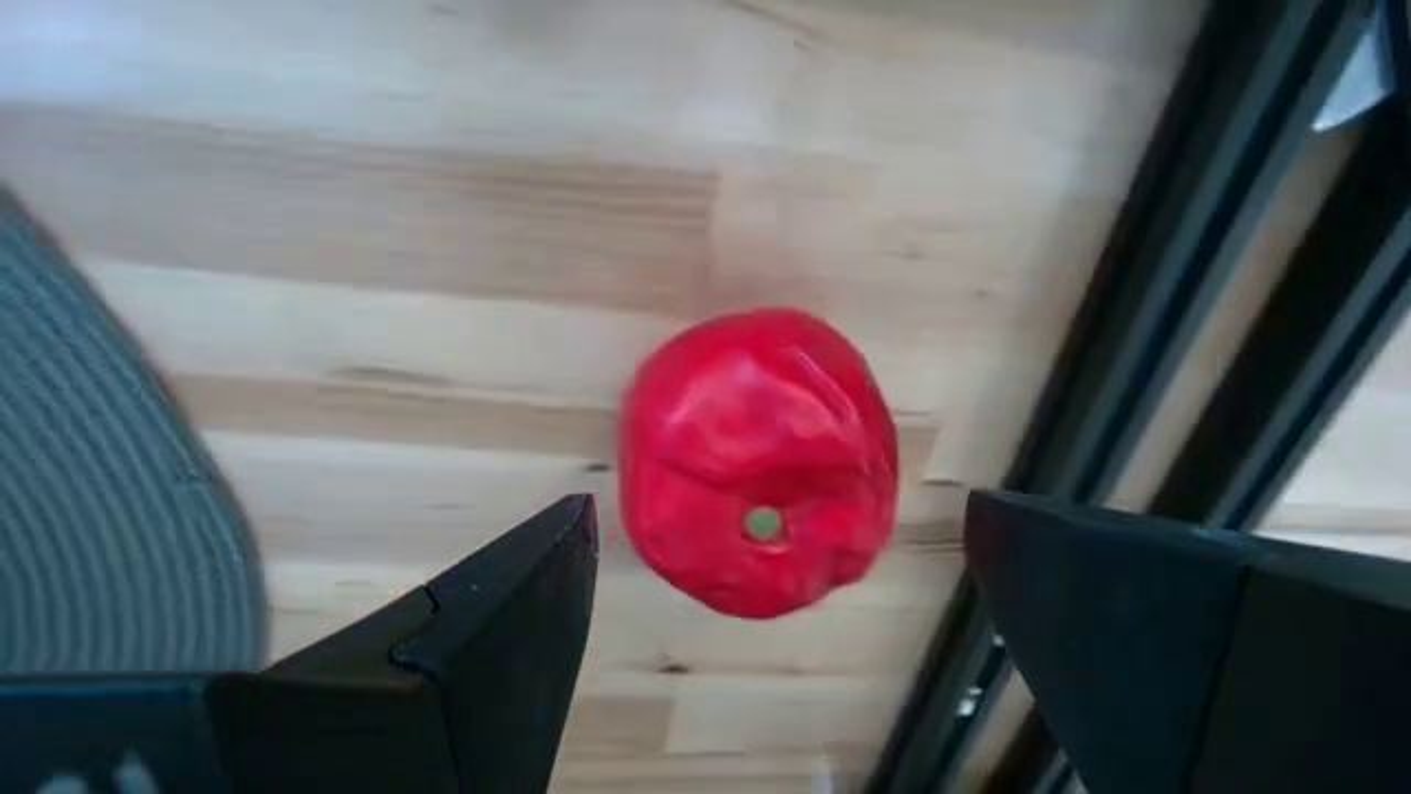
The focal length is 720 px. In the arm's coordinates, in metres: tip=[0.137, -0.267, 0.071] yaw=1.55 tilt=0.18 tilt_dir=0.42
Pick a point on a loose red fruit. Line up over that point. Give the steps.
Loose red fruit: pixel (759, 459)
Going straight down, the gripper lands at: (765, 421)
Gap right in the image ≈ -0.001 m
Gap up in the image ≈ -0.007 m
Image right, in the arm's axes = (cos(yaw), sin(yaw)) = (cos(1.55), sin(1.55)) = (0.021, 1.000)
Image up, in the arm's axes = (-sin(yaw), cos(yaw)) = (-1.000, 0.021)
Move = gap right * image right + gap up * image up = -0.001 * (0.021, 1.000) + (-0.007) * (-1.000, 0.021) = (0.007, -0.001) m
Goal = tip + move = (0.137, -0.267) + (0.007, -0.001) = (0.144, -0.268) m
Length of the move = sqrt(0.007^2 + (-0.001)^2) = 0.007 m
Lined up already (within 0.02 m)? 0.007 < 0.02, so yes
